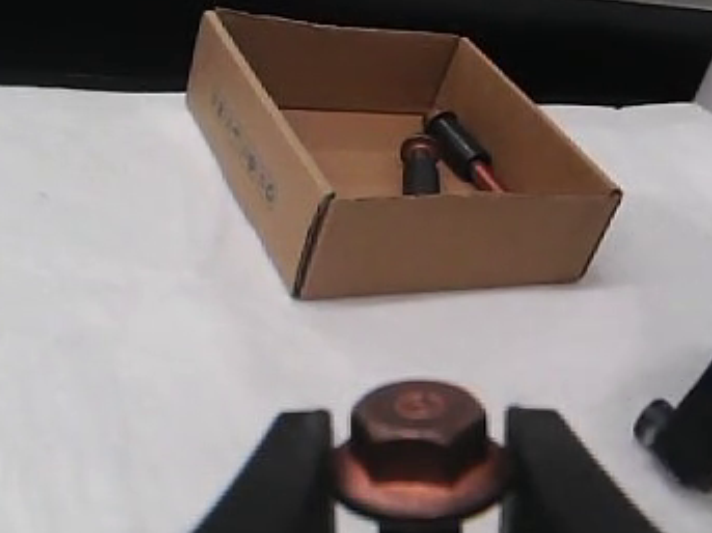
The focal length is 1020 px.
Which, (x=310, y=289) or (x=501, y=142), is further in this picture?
(x=501, y=142)

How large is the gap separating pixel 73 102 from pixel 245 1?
0.125 metres

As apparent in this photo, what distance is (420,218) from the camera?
40.1 centimetres

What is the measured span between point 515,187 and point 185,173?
163 millimetres

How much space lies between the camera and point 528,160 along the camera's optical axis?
498 mm

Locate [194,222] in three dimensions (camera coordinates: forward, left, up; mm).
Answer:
(428, 67, 18)

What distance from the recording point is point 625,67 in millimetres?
709

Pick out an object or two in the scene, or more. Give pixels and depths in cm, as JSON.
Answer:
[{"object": "cardboard box", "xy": [248, 148], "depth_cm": 43.6}]

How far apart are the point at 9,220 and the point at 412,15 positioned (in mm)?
297

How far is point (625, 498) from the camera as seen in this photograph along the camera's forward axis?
3.64 inches

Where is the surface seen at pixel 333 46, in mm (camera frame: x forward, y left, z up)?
(514, 12, 112)

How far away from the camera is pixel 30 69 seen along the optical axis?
0.522m

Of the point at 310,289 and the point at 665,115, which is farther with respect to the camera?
the point at 665,115

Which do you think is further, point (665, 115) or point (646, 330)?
point (665, 115)

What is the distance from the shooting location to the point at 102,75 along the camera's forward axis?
53.9 cm

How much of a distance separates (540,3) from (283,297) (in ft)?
1.084

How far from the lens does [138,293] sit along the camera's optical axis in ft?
1.256

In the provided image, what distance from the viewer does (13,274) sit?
0.373 metres
